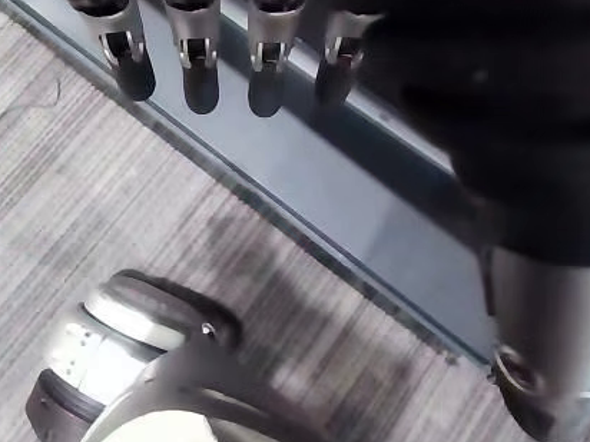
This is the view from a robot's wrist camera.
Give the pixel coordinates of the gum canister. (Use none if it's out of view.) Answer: none
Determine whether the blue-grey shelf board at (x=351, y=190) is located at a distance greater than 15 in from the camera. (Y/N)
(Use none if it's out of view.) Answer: Y
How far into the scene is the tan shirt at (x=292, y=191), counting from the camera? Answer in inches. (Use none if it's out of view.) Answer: none
